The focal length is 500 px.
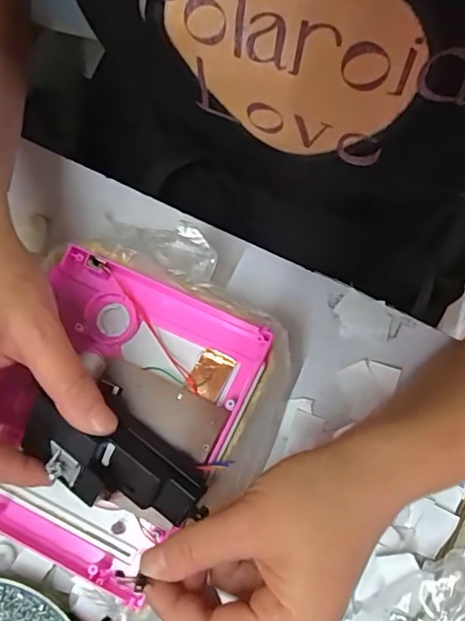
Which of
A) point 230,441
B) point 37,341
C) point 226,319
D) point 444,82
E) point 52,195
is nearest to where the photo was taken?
point 444,82

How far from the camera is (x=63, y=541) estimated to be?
26.2cm

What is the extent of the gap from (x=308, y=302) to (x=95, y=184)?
0.168 m

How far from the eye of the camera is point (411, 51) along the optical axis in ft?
0.644

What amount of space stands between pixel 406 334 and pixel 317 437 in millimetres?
88

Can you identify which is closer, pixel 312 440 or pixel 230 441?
pixel 230 441

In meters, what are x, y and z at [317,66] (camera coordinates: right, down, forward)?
(0.033, -0.093, 0.213)

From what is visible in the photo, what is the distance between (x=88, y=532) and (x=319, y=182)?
0.277 meters

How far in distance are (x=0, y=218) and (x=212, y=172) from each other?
0.173 m

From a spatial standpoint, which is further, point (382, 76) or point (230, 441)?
point (230, 441)

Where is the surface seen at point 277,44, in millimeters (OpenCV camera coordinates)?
(17, -101, 213)

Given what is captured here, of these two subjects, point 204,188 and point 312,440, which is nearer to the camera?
point 312,440

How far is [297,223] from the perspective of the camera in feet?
1.244

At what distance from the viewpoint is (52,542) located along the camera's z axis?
0.860 ft

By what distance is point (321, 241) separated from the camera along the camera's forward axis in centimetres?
37.9

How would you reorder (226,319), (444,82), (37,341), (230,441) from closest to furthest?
(444,82)
(37,341)
(230,441)
(226,319)

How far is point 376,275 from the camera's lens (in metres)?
0.375

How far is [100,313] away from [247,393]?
10.1 centimetres

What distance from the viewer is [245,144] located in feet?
1.216

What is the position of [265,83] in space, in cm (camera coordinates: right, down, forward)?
(1.4, -9.4, 22.8)

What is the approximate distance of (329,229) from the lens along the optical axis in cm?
37.8

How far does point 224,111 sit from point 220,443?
0.543 feet

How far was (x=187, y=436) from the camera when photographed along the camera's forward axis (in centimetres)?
27.0
